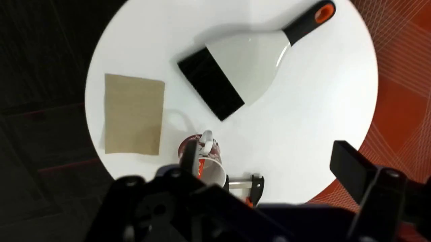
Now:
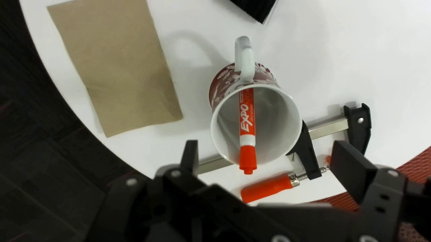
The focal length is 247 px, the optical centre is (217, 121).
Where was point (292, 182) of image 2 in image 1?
hidden
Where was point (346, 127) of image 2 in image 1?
[250, 187]
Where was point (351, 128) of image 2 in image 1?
[252, 188]
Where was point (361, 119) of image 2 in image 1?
[259, 184]
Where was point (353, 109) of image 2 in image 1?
[256, 177]
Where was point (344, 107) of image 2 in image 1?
[252, 175]
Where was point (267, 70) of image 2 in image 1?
[217, 144]
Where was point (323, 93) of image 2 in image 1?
[243, 164]
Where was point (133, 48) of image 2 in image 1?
[146, 109]
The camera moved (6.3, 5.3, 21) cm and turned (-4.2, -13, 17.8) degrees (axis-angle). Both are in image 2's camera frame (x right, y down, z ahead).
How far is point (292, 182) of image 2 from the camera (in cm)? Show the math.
In image 1: hidden, so can't triangulate
Depth ≈ 37.7 cm
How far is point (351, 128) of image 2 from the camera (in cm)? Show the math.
In image 1: (252, 188)
Lens distortion: small
With the camera's turn undone = (252, 188) rotated by (4.2, 13, -17.8) degrees = (328, 150)
Parallax in x = 328 − 351 = -23 px
Pixels from centre = 328 − 217 = 111 px
Depth = (focal length × move right − pixels from centre × move ahead) ÷ parallax = (247 × 6.3 − 111 × 21) ÷ (-23) = (1556.1 − 2331) ÷ (-23) = -774.9 ÷ (-23) = 33.7 cm
